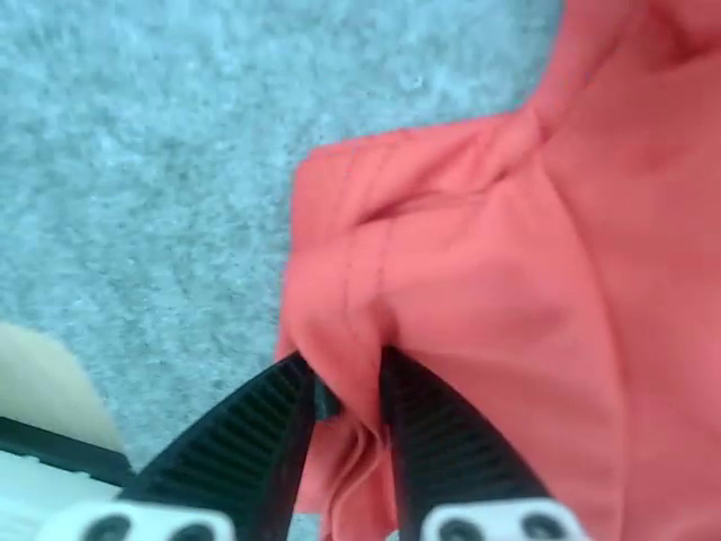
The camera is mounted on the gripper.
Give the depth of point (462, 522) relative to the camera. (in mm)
It's roughly 74 millimetres from the lens.
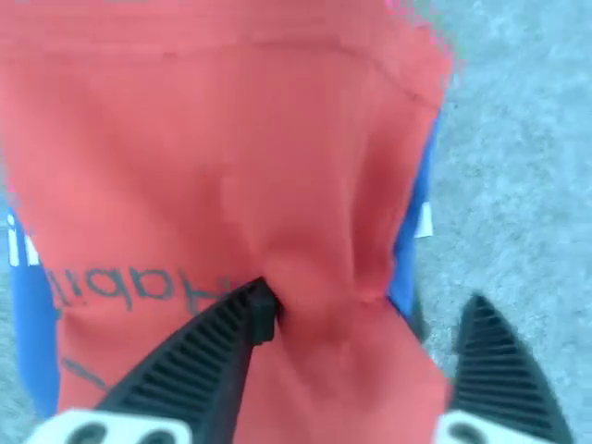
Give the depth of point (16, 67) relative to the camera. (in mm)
It's roughly 137 millimetres from the lens.
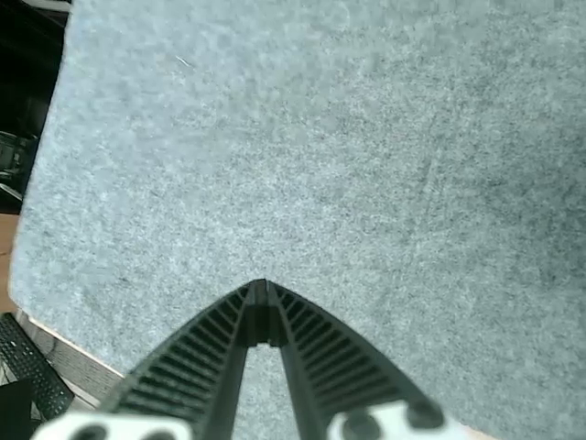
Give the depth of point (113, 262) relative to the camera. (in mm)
It's roughly 377 millimetres from the lens.
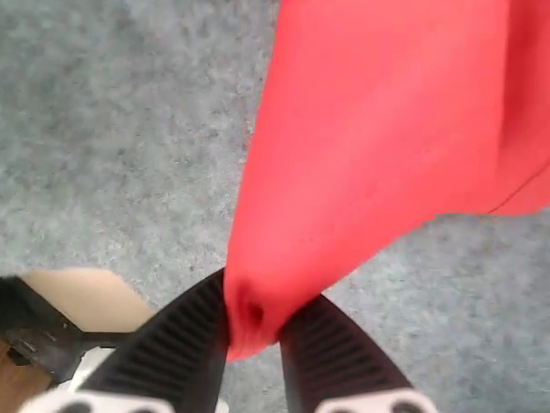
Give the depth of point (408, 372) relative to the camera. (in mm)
It's roughly 219 millimetres from the lens.
